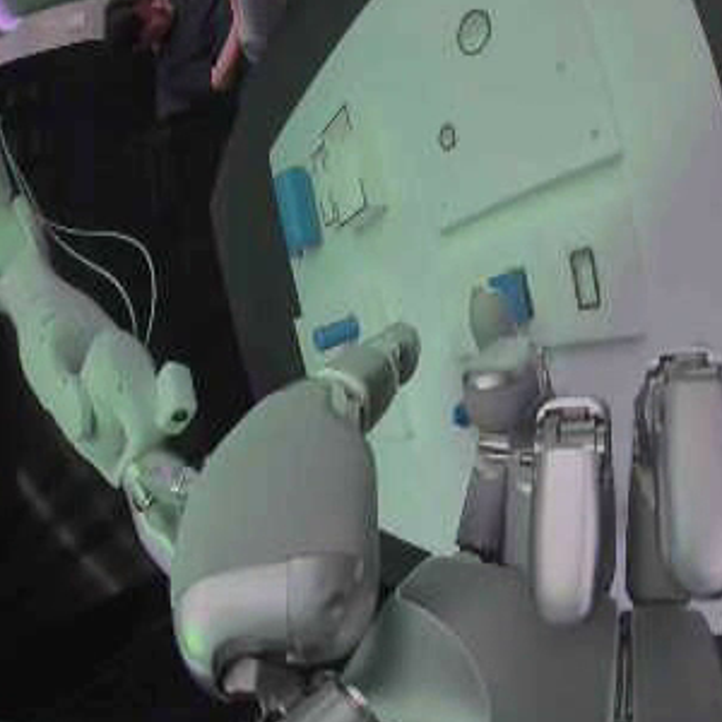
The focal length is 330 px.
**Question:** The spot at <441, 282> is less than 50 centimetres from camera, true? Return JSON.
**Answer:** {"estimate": true}

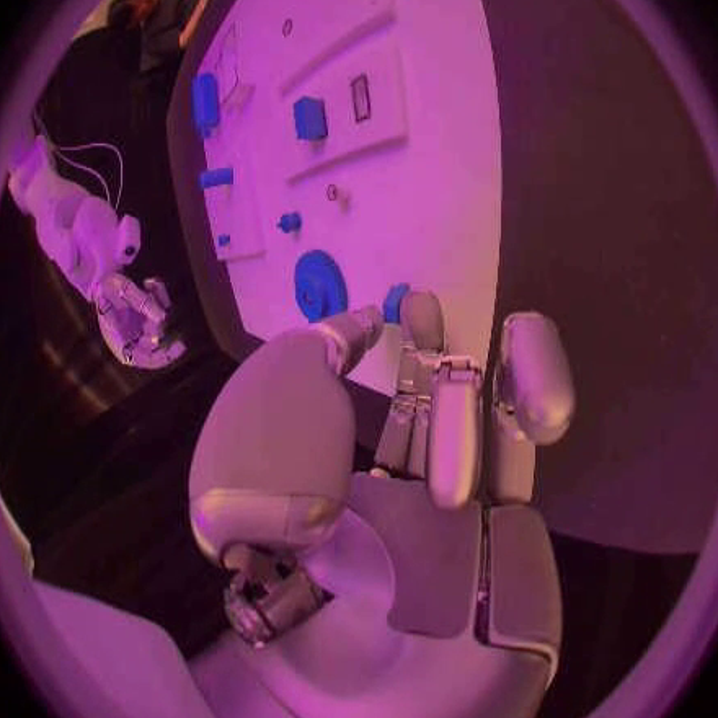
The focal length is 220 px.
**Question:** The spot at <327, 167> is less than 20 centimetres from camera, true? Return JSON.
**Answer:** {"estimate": true}

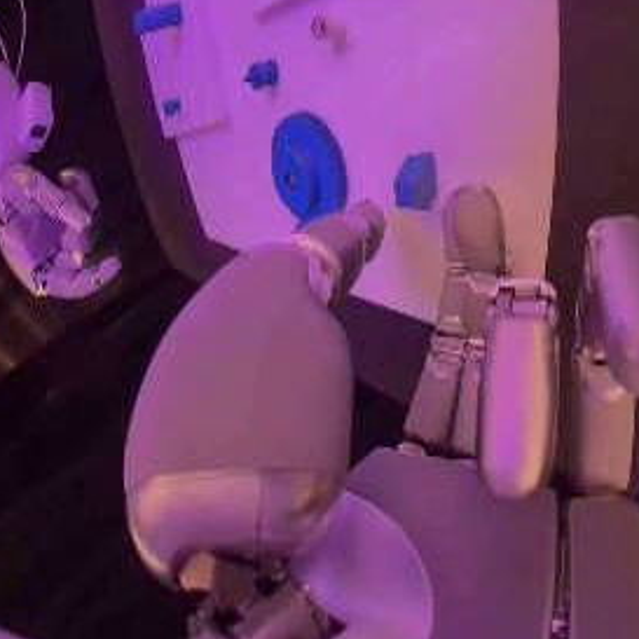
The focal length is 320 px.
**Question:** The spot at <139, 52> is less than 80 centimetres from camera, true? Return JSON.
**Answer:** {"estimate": true}

